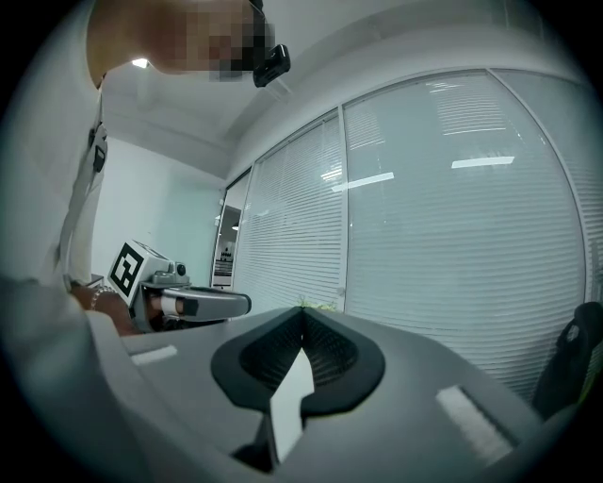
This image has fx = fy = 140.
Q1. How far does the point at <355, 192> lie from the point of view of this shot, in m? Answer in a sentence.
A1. The point at <355, 192> has a depth from the camera of 0.653 m.

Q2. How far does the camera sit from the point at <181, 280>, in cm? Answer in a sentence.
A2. The depth of the point at <181, 280> is 16.4 cm.

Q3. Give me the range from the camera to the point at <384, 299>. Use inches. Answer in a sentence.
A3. The depth of the point at <384, 299> is 18.7 in.

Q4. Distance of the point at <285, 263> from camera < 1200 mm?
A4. Yes.

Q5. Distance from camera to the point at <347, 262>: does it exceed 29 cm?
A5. Yes.

